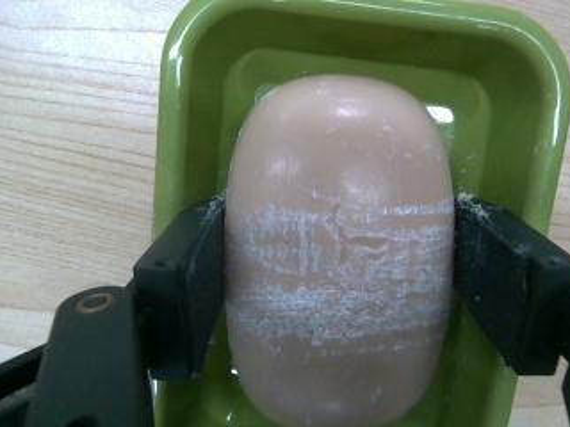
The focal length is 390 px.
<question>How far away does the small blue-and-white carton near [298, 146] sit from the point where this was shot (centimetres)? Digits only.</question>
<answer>not visible</answer>
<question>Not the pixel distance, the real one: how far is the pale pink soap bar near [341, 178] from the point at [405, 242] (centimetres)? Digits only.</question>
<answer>1.9</answer>
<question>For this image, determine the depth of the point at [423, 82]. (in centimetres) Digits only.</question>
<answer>10.1</answer>
